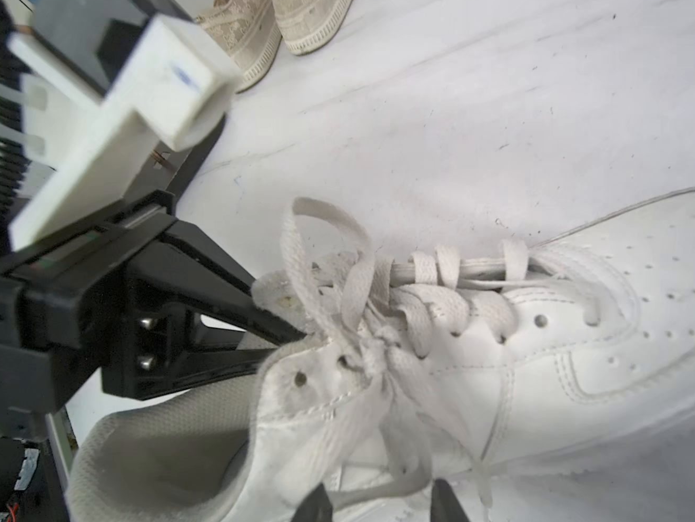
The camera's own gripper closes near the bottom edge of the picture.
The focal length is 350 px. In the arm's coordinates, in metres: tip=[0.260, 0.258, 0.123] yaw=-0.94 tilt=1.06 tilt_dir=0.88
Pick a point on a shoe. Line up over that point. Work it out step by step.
Shoe: at (568, 356)
Spot straight below the gripper: (464, 515)
Offset right in the picture ≈ 0.057 m
Offset up in the picture ≈ 0.041 m
Picture right, in the arm's axes = (cos(yaw), sin(yaw)) = (cos(-0.94), sin(-0.94)) = (0.590, -0.808)
Picture up, in the arm's axes = (-sin(yaw), cos(yaw)) = (0.808, 0.590)
Move = offset right · picture right + offset up · picture up = 0.057 · (0.590, -0.808) + 0.041 · (0.808, 0.590) = (0.067, -0.022) m
Target = tip + move = (0.260, 0.258) + (0.067, -0.022) = (0.327, 0.236) m
Distance to move = √(0.067² + (-0.022)²) = 0.071 m
Lined up already (within 0.02 m)? 0.071 ≥ 0.02, so no
